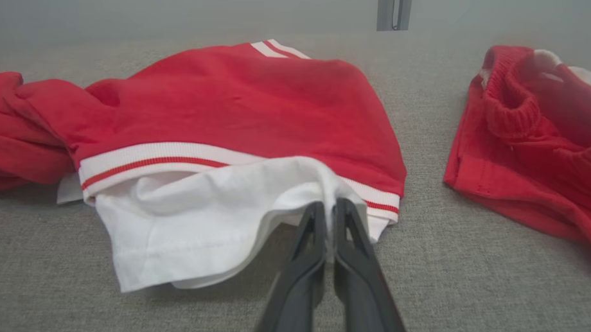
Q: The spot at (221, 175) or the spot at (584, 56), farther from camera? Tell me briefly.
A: The more distant is the spot at (584, 56).
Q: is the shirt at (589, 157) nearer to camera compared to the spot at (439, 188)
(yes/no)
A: yes
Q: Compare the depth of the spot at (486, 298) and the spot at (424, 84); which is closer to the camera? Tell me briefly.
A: Pretty sure it's the spot at (486, 298).
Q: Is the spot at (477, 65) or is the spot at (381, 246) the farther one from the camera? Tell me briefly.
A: The more distant is the spot at (477, 65).
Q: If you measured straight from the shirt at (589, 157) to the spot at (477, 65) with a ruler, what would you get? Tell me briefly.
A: Close to 20.0cm.
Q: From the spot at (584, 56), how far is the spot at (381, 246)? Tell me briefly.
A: roughly 87.3cm
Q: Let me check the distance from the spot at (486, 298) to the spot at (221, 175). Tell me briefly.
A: roughly 13.1cm
